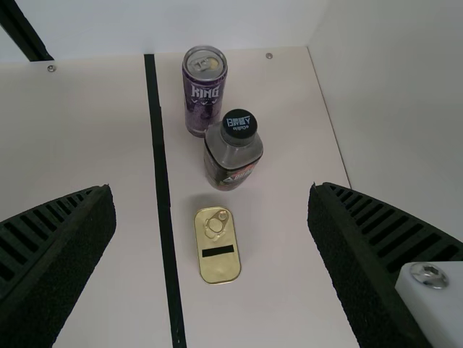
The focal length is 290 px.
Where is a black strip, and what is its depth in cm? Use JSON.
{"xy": [174, 301], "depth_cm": 39.5}
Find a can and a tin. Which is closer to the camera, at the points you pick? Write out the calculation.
Can: pixel (205, 67), depth ≈ 34.9 cm
Tin: pixel (214, 226), depth ≈ 39.1 cm
Comparison: 34.9 < 39.1
Closer to the camera: can
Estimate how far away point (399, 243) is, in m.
0.074
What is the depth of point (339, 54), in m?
0.478
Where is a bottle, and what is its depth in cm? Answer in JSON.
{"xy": [234, 148], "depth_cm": 32.7}
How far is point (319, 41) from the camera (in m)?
0.532
